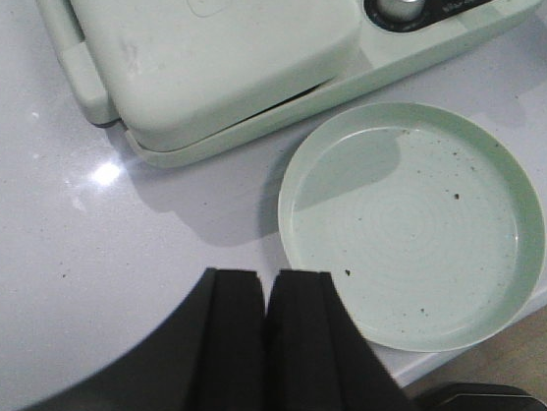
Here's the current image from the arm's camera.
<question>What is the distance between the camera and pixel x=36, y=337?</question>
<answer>Its depth is about 0.324m.</answer>
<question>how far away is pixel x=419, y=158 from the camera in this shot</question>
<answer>That's 0.372m.</answer>
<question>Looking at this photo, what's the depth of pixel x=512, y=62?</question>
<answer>0.414m, roughly.</answer>
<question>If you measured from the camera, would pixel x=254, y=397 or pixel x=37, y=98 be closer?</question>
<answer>Pixel x=254, y=397 is nearer.</answer>
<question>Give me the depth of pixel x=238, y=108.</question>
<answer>That's 0.303m.</answer>
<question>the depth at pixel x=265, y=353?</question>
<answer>That's 0.088m.</answer>
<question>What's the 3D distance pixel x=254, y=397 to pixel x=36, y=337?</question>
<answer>It comes to 0.299m.</answer>
